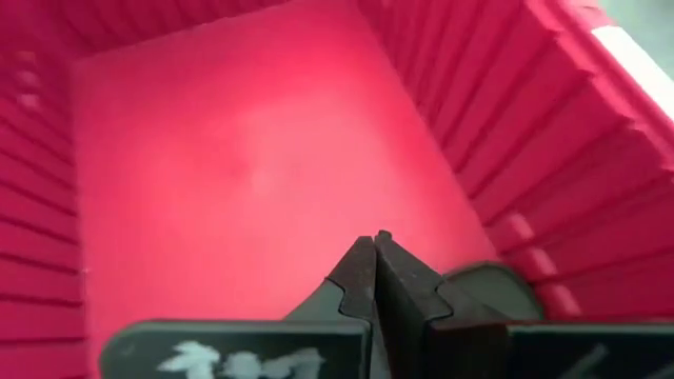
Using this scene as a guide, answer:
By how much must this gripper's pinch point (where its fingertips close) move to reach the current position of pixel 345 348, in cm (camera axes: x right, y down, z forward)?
(-1.0, -0.2, -7.4)

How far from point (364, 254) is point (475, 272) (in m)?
0.246

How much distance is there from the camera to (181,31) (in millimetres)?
447

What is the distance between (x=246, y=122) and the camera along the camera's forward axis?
0.394 m

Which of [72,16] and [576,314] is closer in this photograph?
[576,314]

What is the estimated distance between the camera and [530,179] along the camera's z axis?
0.260 m

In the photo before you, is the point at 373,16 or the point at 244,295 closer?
the point at 244,295

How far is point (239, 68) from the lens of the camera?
42.7 cm

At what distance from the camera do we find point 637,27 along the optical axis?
441mm

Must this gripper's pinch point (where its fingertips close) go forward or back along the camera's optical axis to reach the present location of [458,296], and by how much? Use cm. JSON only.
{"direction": "back", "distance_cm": 4.3}

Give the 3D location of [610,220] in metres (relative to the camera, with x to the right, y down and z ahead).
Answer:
(0.167, 0.017, 0.207)

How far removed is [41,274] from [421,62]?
0.395 m

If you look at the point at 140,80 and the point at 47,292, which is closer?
the point at 47,292

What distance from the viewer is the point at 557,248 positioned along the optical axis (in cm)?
25.4

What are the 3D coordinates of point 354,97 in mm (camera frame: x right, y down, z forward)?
(20, -113, 404)

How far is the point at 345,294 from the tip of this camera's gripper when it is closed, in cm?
4.3

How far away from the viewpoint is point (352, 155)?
37.4 cm

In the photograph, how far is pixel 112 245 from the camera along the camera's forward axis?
1.105ft

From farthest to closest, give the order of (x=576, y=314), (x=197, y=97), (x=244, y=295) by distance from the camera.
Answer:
(x=197, y=97), (x=244, y=295), (x=576, y=314)

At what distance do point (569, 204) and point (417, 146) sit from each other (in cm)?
17.0

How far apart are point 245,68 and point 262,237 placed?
0.220 meters

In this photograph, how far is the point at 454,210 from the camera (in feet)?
1.133

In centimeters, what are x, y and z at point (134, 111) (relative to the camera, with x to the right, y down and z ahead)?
(-24.0, -9.6, 40.0)

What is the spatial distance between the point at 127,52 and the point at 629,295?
55.6 centimetres

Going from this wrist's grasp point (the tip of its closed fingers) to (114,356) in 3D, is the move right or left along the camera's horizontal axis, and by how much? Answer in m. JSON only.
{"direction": "left", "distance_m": 0.034}

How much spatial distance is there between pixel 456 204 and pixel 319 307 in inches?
12.27

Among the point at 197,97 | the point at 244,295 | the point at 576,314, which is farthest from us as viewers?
the point at 197,97
